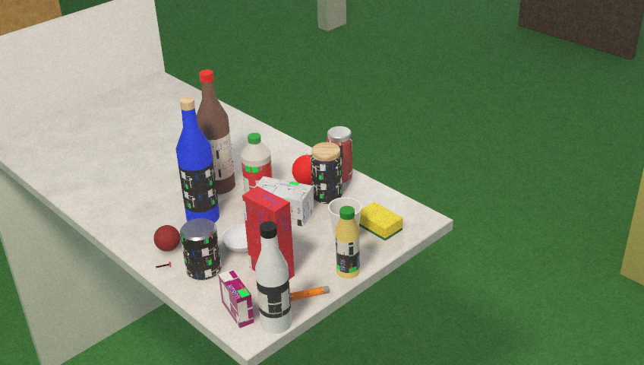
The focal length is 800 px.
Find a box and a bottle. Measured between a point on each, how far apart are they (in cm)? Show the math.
Box: pixel (236, 298), depth ≈ 149.3 cm
Bottle: pixel (255, 162), depth ≈ 183.5 cm
Difference across the image ≈ 26.2 cm
Depth difference = 183.5 − 149.3 = 34.2 cm
Straight-line distance = √(difference across the image² + depth difference²) = √(26.2² + 34.2²) = 43.1 cm
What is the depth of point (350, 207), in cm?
158.4
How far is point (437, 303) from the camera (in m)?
2.865
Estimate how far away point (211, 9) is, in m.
5.329
